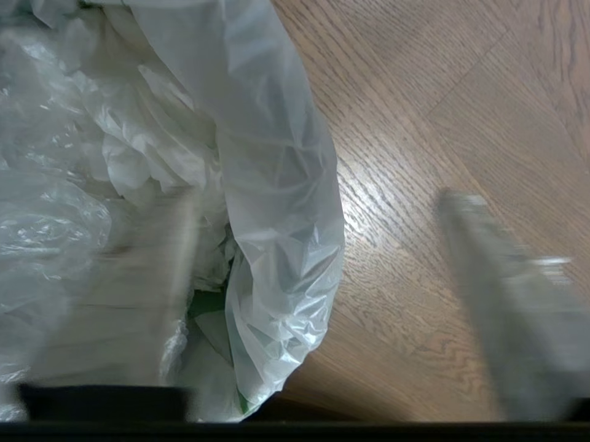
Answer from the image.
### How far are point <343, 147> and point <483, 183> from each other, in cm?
about 20.1 cm

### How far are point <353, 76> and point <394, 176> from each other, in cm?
about 12.7 cm

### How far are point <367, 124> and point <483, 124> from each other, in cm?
about 14.6 cm

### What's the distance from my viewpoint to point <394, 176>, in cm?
about 47.6 cm

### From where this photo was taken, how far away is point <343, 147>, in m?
about 0.448 m

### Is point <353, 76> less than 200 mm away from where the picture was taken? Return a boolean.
false

